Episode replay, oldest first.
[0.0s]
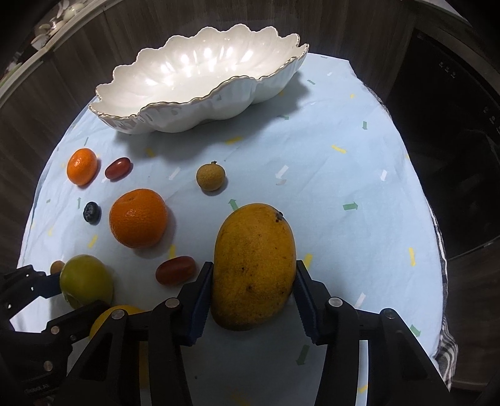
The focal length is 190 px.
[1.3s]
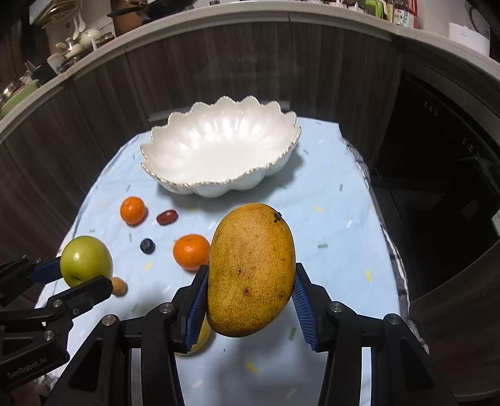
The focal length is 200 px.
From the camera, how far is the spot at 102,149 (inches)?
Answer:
33.9 inches
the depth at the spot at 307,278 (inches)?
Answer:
3.8 inches
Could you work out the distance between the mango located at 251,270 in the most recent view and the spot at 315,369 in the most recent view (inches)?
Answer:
6.3 inches
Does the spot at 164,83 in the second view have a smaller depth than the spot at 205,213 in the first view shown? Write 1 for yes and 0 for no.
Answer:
0
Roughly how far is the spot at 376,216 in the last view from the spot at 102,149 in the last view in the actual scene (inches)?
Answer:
47.1 inches
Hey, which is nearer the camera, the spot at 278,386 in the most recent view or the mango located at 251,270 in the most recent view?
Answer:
The mango located at 251,270 in the most recent view
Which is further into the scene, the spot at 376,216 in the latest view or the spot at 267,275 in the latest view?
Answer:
The spot at 376,216 in the latest view
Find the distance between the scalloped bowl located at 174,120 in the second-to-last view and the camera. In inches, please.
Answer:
5.4 inches
